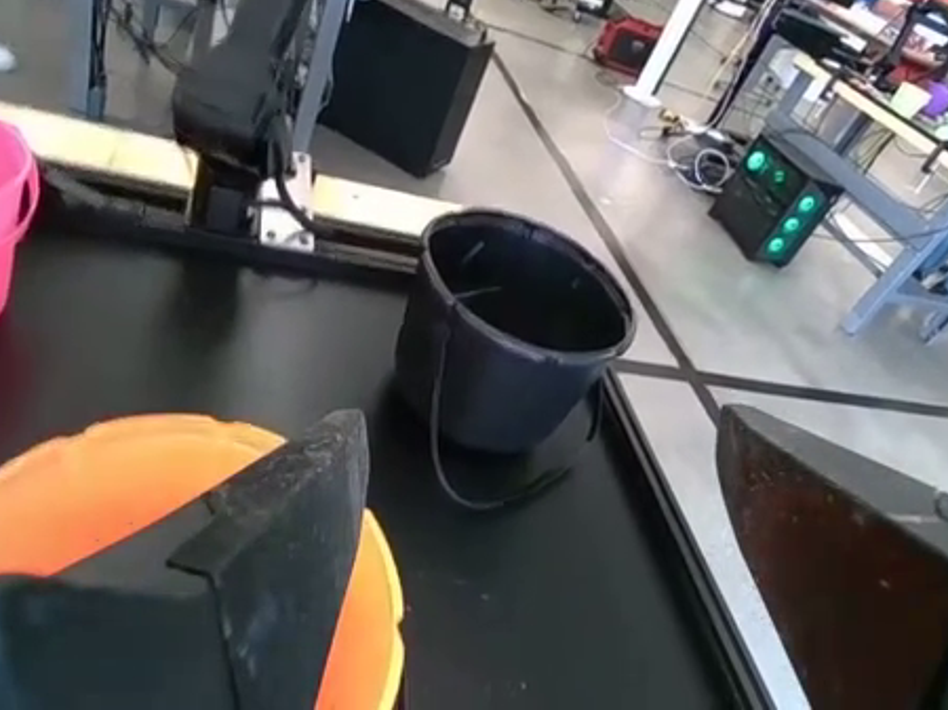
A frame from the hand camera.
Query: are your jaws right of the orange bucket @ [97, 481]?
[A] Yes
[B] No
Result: [A]
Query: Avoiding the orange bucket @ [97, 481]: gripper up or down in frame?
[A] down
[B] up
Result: [B]
